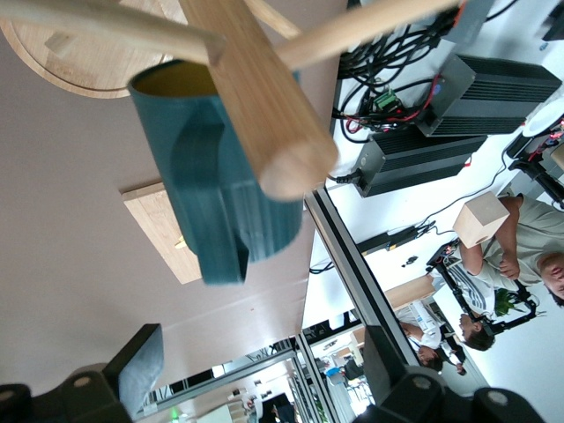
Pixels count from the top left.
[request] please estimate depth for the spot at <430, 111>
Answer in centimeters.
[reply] 56.1 centimeters
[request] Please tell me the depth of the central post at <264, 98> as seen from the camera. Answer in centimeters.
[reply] 9.5 centimeters
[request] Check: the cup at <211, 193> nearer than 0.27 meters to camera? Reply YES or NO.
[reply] YES
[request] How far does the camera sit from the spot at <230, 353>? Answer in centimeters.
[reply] 152.7 centimeters
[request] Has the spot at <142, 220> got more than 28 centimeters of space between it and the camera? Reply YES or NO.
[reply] YES
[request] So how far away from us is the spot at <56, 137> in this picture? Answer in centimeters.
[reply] 37.4 centimeters
